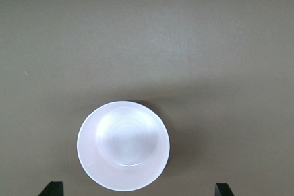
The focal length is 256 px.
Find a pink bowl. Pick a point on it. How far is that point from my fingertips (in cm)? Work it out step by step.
Where the fingertips would meet: at (140, 188), depth ≈ 16.4 cm
Pink bowl: at (124, 146), depth ≈ 37.3 cm
Ahead = object depth - fingertip depth = 37.3 - 16.4 = 20.9 cm
Right of the fingertips ≈ -3.6 cm
Down from the fingertips ≈ 1.8 cm
Distance = √(ahead² + right² + down²) = √(20.9² + (-3.6)² + 1.8²) = 21.3 cm
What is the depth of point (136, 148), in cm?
37.3
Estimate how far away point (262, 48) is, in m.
0.360
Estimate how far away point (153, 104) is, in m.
0.368
